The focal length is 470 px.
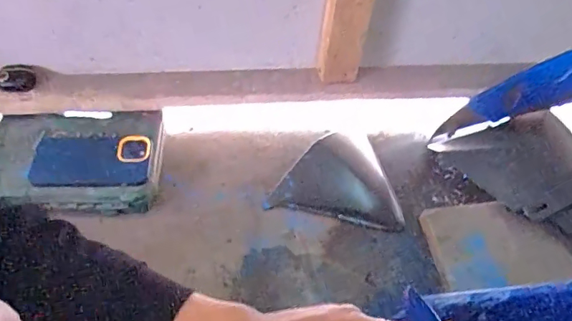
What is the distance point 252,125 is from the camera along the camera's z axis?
2.724 ft

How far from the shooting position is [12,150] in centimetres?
73.3

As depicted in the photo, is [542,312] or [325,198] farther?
[325,198]

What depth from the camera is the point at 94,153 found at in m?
0.715

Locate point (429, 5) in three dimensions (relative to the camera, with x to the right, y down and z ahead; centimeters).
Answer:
(22.5, -24.4, 73.8)

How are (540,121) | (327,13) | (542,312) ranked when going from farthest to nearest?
(540,121) > (327,13) > (542,312)

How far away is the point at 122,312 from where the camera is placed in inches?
14.57

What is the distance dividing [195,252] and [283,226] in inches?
5.38

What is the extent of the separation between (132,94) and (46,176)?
17.5 cm

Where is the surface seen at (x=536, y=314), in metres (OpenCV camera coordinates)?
(0.244, 0.150, 0.458)

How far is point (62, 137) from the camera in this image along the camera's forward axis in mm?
745

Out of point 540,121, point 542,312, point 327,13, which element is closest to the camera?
point 542,312

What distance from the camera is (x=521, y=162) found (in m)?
0.808

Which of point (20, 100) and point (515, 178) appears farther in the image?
point (515, 178)

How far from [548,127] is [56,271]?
2.477ft

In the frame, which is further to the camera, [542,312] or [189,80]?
[189,80]

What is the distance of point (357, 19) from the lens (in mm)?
684

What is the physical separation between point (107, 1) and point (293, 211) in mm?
415

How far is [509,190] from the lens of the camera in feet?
2.700

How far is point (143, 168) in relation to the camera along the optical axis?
2.298 feet

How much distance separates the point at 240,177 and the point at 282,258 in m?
0.157

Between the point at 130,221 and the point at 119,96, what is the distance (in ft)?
0.643

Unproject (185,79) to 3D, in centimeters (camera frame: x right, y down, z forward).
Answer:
(-16.2, -13.0, 75.6)
